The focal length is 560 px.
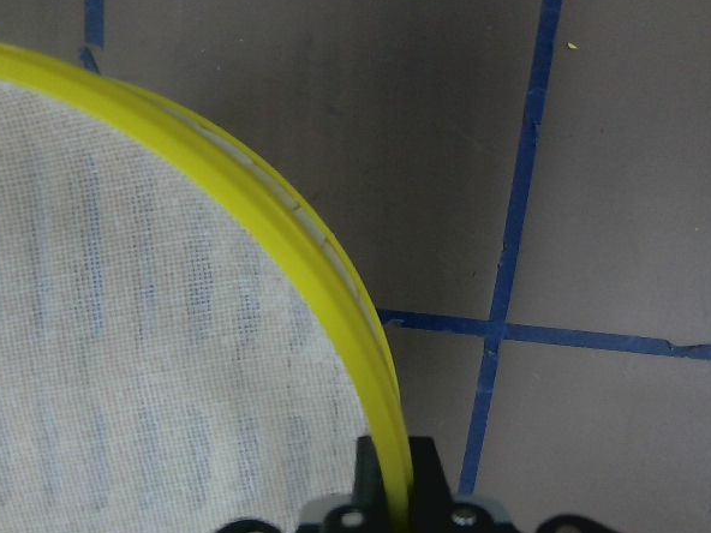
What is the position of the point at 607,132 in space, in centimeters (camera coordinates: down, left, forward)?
(-7.2, -13.6, 30.3)

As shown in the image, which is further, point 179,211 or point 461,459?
point 461,459

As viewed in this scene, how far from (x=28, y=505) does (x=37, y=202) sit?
0.09m

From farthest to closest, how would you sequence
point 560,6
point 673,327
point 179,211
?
point 673,327
point 560,6
point 179,211

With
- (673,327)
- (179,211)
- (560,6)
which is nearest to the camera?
(179,211)

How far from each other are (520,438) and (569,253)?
118 millimetres

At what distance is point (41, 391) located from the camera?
0.512ft

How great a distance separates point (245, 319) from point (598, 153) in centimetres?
23.8

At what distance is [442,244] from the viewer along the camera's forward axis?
0.32m

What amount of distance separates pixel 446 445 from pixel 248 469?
0.21 m

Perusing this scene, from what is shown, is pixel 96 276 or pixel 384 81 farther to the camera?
pixel 384 81

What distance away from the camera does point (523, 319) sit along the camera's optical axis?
1.074 ft

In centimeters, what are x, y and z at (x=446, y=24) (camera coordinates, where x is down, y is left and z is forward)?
(-12.6, -4.7, 29.2)

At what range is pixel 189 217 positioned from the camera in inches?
5.53

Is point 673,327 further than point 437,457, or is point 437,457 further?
point 673,327

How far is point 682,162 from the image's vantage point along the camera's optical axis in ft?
1.00

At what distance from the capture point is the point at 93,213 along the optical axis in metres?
0.14

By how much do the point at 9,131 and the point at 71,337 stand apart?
5.6 cm

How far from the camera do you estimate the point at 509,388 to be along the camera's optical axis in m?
0.34

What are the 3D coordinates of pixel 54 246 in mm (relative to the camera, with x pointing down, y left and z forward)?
(-5, 79, 145)

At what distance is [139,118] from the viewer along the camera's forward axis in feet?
0.35

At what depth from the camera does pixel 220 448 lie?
158 millimetres

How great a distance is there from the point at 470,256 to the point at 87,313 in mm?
219
